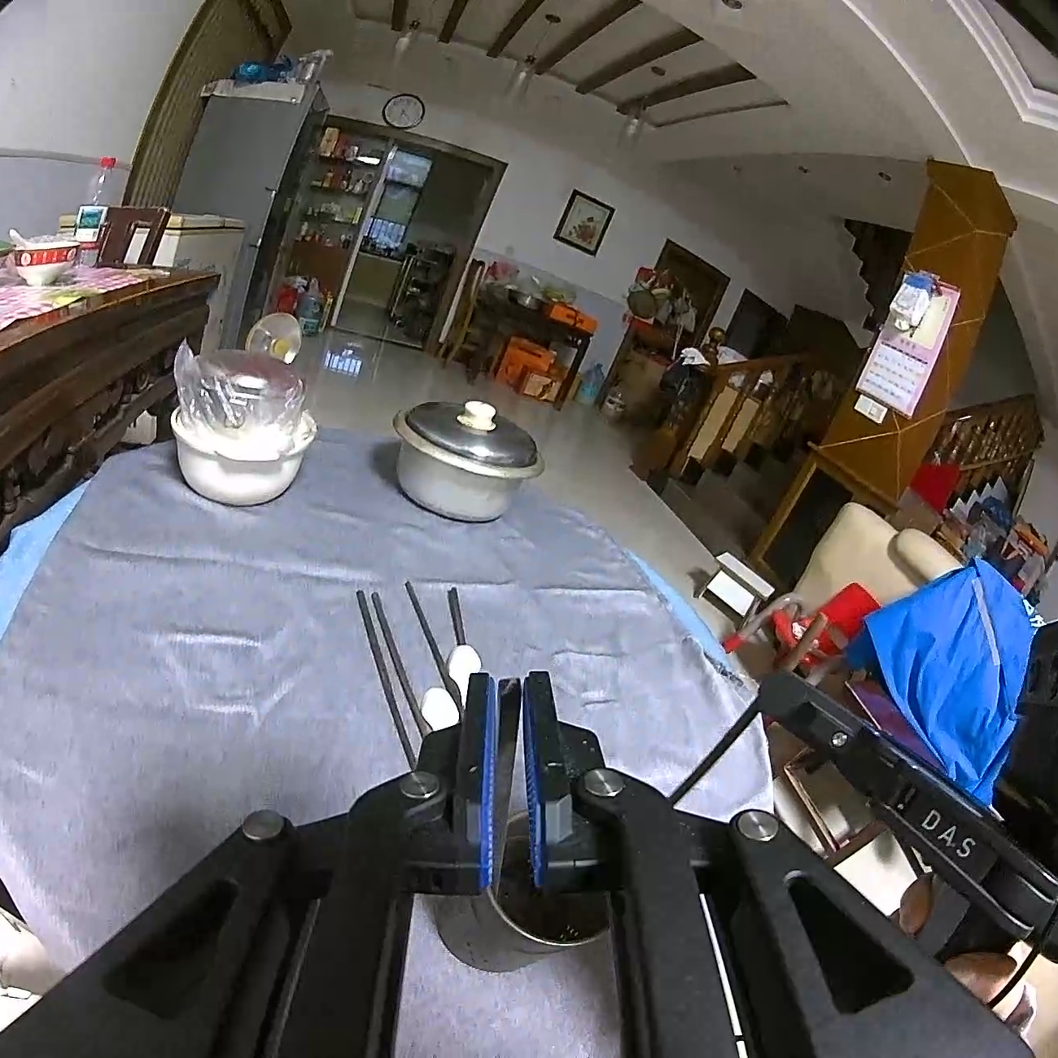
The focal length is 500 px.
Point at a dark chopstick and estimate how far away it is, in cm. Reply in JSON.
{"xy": [369, 630], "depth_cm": 44.8}
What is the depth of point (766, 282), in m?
4.62
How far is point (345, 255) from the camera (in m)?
3.77
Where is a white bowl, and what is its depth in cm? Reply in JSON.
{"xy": [238, 483], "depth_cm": 49.6}
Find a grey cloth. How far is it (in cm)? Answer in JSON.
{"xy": [179, 677], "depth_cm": 31.9}
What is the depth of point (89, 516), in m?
0.40
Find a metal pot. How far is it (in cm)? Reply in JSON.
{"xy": [464, 456], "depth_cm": 62.3}
